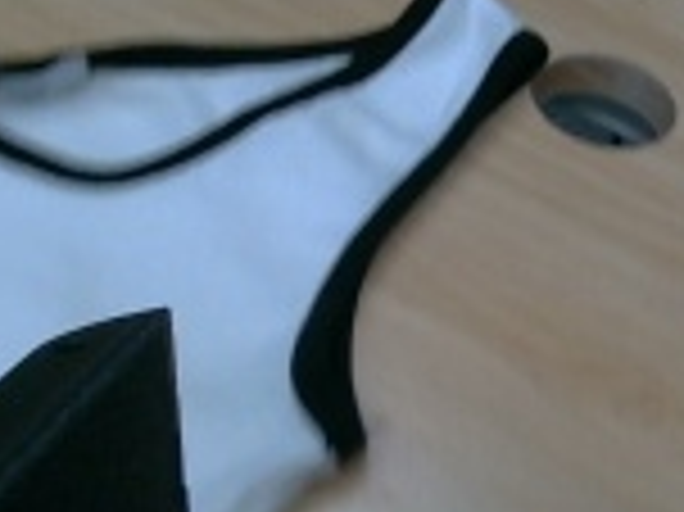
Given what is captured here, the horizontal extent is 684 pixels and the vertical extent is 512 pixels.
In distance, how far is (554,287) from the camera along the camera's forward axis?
0.268 m

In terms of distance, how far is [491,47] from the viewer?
0.323 metres

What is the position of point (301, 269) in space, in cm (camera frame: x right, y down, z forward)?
(-1.0, 0.4, 26.4)

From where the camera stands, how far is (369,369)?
249mm

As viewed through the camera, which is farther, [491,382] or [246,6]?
[246,6]

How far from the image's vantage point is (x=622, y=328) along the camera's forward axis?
26.0cm

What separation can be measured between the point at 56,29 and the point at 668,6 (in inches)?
8.57

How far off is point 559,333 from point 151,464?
0.601 feet

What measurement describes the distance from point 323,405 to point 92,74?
14.8cm

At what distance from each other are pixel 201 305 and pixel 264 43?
0.385ft

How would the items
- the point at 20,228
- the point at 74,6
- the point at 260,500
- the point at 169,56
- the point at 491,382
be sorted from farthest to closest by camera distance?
the point at 74,6 → the point at 169,56 → the point at 20,228 → the point at 491,382 → the point at 260,500

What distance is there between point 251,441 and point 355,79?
5.44 inches

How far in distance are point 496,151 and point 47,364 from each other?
23.5cm

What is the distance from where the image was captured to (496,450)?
0.766 ft

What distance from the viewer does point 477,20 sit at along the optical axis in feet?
1.075

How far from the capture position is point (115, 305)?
255 mm

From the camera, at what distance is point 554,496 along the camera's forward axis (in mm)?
225

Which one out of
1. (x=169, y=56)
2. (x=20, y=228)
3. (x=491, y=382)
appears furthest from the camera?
(x=169, y=56)

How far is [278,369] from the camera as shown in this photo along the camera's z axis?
0.778 feet

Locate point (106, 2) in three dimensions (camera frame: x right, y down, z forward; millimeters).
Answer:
(-77, -85, 348)

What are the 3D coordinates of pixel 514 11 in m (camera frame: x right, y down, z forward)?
(0.063, -0.089, 0.357)

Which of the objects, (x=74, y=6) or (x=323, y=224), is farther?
(x=74, y=6)

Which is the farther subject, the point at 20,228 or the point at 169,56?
the point at 169,56
